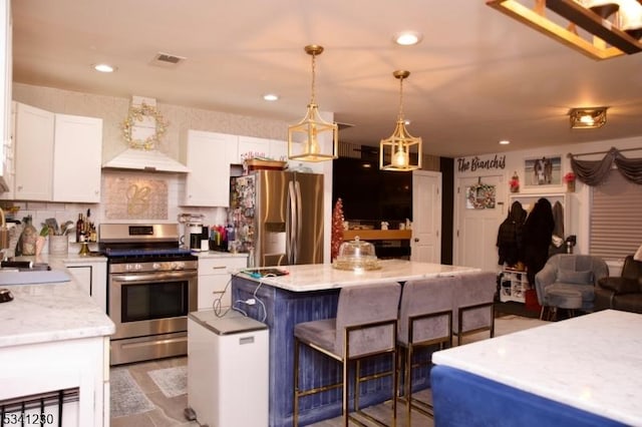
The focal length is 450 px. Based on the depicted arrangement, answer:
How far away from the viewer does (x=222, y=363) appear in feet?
8.20

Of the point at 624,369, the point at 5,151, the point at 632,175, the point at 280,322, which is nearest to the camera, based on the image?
the point at 624,369

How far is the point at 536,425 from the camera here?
1.09 meters

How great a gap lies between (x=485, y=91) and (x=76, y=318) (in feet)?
12.1

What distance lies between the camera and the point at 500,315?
6156 mm

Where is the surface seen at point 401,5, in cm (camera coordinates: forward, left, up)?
(247, -44, 115)

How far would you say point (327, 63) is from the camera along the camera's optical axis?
3.39m

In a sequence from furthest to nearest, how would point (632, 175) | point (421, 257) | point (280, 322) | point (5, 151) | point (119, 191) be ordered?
point (421, 257), point (632, 175), point (119, 191), point (280, 322), point (5, 151)

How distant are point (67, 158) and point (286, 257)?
219 cm

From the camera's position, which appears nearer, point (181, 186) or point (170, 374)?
point (170, 374)

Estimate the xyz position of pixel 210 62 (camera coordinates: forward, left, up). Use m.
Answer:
(3.42, 0.84, 1.15)

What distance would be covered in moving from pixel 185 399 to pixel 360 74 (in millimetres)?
2803

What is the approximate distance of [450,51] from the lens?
3.12 metres

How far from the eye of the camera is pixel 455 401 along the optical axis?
1279mm

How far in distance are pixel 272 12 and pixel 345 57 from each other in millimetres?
814

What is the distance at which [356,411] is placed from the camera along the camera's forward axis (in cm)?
302

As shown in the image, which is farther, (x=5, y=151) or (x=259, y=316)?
(x=259, y=316)

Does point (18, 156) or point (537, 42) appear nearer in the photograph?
point (537, 42)

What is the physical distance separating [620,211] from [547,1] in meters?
5.94

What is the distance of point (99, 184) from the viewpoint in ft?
13.7

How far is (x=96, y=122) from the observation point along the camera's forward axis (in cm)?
411

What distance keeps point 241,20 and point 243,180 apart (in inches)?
88.4

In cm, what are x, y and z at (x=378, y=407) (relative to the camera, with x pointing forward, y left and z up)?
(311, -40, -134)
